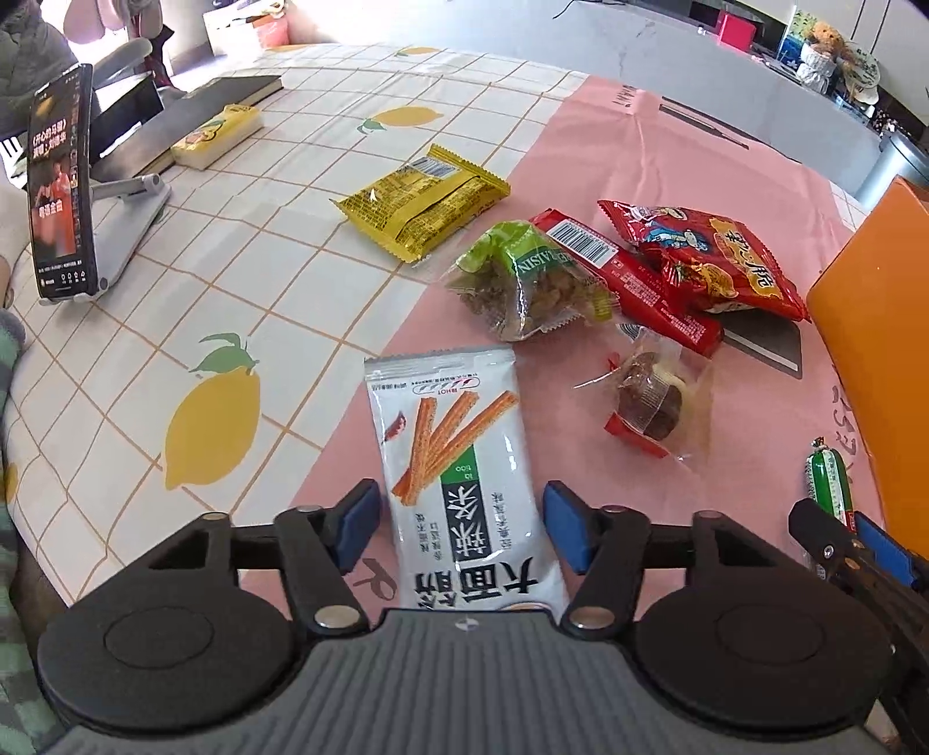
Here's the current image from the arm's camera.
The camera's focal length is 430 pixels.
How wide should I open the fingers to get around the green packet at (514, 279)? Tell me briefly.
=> I'd say 5.0 centimeters.
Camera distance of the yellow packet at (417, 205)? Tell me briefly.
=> Around 22.2 centimeters.
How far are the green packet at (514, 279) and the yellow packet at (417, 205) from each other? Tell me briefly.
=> About 9.2 centimeters, straight-line.
